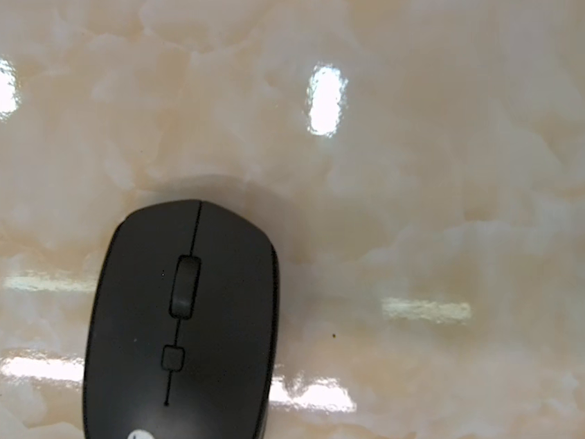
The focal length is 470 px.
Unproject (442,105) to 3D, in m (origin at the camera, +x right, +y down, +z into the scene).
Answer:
(0.044, -0.031, 0.151)

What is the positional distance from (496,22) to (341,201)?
0.065m

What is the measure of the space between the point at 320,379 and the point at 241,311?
0.145 ft

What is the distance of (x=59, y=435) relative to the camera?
159 millimetres

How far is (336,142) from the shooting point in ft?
0.496

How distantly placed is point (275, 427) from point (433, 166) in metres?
0.097

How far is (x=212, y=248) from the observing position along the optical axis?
0.135 meters

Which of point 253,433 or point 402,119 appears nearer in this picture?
point 253,433

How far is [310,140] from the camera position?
151 mm

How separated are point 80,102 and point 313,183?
0.259 ft

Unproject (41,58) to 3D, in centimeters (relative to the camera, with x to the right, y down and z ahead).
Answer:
(-8.1, -4.7, 14.8)

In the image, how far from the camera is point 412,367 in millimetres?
157

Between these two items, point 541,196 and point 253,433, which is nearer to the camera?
point 253,433

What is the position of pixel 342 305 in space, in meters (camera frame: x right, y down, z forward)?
(0.016, 0.027, 0.155)

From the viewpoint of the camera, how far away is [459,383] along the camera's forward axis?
0.158 meters

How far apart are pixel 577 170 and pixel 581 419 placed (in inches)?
3.04

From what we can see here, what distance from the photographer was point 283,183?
0.498 feet

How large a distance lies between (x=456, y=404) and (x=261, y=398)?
71 millimetres

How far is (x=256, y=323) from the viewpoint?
0.132 m

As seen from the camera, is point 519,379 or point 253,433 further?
point 519,379

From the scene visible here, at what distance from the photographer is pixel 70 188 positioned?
0.152 metres
